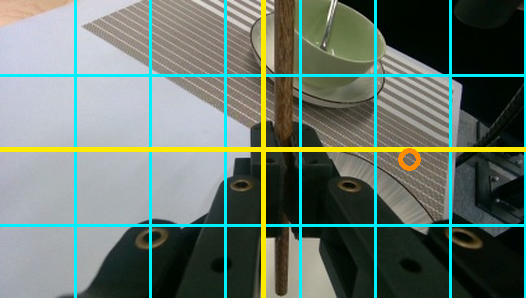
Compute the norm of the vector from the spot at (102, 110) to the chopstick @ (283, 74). Measured point to point, the spot at (102, 110) and the chopstick @ (283, 74) are 22.5 cm apart.
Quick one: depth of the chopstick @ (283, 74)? The camera is separated from the chopstick @ (283, 74) by 9.2 cm.
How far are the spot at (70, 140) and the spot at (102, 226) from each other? Straight-line distance, the spot at (70, 140) to the spot at (102, 226): 8.5 cm.
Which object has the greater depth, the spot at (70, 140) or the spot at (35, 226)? From the camera's viewpoint, the farther of the spot at (70, 140) and the spot at (35, 226) is the spot at (70, 140).
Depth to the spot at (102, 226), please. The picture puts the spot at (102, 226) at a depth of 19.5 cm.
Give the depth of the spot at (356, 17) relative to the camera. Relative to the camera, the spot at (356, 17) sits at a depth of 33.8 cm.
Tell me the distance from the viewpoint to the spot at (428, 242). The spot at (428, 242) sits 6.1 cm from the camera.
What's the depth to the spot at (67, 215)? The camera sees the spot at (67, 215) at a depth of 19.4 cm.
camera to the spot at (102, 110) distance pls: The distance from the camera to the spot at (102, 110) is 25.2 cm.
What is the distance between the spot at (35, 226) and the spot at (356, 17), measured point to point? The spot at (356, 17) lies at a distance from the spot at (35, 226) of about 38.5 cm.
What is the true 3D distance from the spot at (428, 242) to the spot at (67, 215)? The direct distance between the spot at (428, 242) and the spot at (67, 215) works out to 22.5 cm.
